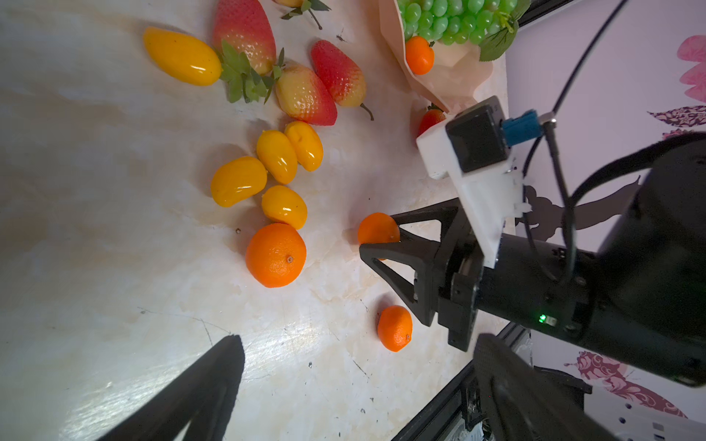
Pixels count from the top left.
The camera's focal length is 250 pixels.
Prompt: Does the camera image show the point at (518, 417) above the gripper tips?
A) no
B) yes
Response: A

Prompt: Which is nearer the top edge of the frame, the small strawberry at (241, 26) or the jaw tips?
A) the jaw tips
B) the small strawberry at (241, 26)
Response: B

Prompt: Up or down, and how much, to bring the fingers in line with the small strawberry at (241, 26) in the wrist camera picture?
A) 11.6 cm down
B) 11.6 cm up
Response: B

